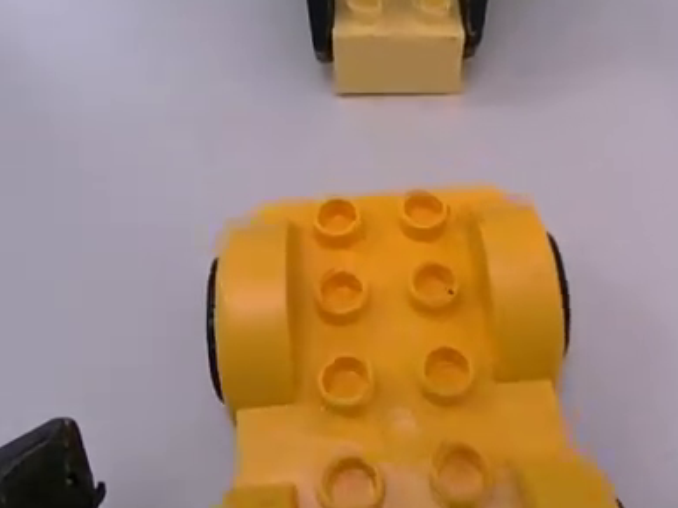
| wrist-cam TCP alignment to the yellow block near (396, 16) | Left by 7 mm / up by 40 mm. |
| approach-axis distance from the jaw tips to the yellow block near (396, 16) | 105 mm. |
